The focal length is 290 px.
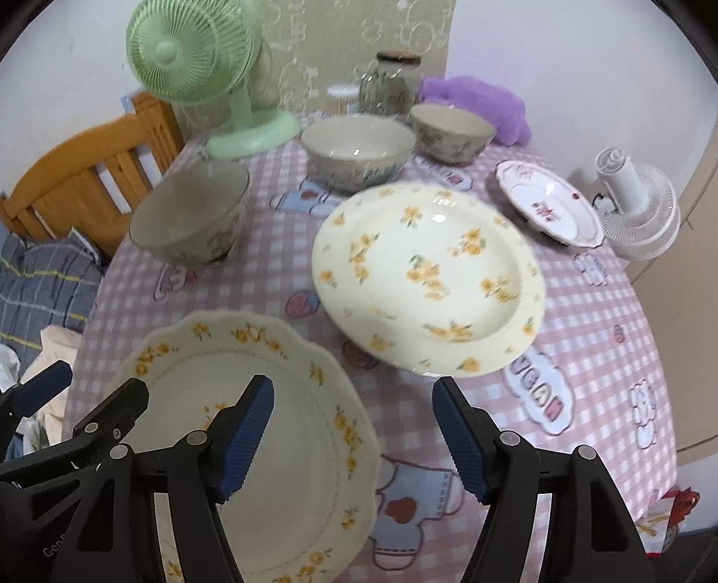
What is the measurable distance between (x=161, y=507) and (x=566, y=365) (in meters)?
0.352

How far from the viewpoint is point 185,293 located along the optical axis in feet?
0.801

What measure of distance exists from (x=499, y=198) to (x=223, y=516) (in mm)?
443

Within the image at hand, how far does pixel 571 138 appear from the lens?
1.647 feet

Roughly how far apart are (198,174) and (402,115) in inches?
13.30

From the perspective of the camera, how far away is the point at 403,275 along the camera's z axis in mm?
251

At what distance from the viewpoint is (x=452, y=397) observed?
0.095 meters

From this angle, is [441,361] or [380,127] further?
[380,127]

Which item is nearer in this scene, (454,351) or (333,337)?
(454,351)

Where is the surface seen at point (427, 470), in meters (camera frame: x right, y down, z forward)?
(0.048, 0.123, 0.167)

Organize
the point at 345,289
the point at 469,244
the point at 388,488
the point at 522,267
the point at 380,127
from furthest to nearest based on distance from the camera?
1. the point at 380,127
2. the point at 469,244
3. the point at 522,267
4. the point at 345,289
5. the point at 388,488

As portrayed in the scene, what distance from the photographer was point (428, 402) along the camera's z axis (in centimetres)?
19.6

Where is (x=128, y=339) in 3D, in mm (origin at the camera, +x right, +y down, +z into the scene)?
(-226, 44, 212)

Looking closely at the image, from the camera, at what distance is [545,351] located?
218 mm

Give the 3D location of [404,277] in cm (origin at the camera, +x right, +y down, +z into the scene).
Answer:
(4.0, -1.3, 25.1)

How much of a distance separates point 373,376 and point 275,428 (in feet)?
0.265

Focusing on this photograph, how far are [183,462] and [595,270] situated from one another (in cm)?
42.7

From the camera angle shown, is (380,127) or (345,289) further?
(380,127)

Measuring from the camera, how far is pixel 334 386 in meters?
0.163

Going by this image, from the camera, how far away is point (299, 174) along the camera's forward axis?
0.352m

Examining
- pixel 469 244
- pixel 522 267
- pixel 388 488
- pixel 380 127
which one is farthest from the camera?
pixel 380 127

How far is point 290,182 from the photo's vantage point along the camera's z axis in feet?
1.119

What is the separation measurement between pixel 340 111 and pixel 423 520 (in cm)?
53.0
